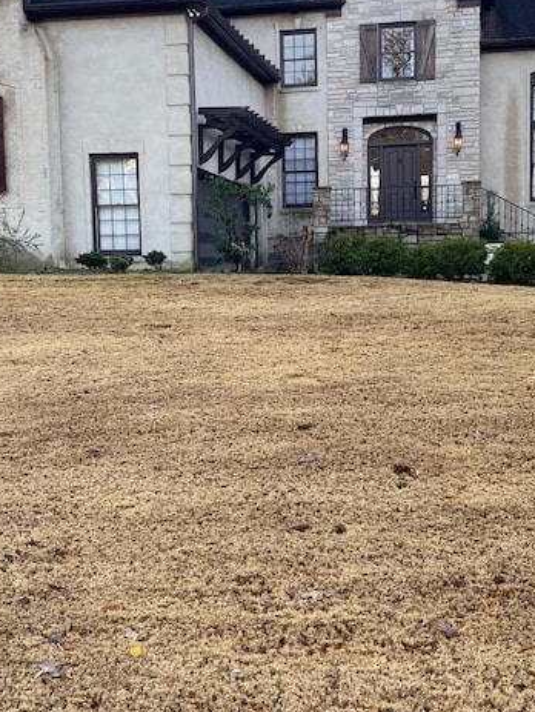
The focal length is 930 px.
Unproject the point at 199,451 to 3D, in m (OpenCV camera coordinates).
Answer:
(-0.41, 0.57, 5.57)

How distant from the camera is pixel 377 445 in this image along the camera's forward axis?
5.60 metres

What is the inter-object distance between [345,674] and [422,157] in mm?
19014

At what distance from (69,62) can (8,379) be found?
10553 millimetres

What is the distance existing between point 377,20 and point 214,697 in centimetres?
1982

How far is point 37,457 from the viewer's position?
18.2ft

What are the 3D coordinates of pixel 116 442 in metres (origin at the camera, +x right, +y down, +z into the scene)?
(-0.94, 0.53, 5.78)

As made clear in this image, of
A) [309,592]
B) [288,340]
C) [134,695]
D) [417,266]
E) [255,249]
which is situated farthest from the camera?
[255,249]

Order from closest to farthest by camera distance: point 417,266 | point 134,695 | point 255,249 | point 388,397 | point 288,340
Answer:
1. point 134,695
2. point 388,397
3. point 288,340
4. point 417,266
5. point 255,249

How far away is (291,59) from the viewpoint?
21634 mm

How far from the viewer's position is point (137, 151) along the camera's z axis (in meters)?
16.4

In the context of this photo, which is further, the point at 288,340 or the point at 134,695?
the point at 288,340

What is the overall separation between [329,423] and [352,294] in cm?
555

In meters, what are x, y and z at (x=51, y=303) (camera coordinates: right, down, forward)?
(-2.59, -0.63, 11.12)

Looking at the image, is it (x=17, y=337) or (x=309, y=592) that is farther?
(x=17, y=337)

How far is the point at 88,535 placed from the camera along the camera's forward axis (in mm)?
4445

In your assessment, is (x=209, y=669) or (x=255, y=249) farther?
(x=255, y=249)

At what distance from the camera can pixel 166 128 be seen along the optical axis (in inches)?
638

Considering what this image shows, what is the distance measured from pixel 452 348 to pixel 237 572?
4.66 metres

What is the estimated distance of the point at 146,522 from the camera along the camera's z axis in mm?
4588

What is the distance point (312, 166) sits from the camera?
72.0 feet

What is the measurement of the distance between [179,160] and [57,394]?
999 centimetres

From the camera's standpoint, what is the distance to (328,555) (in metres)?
4.19
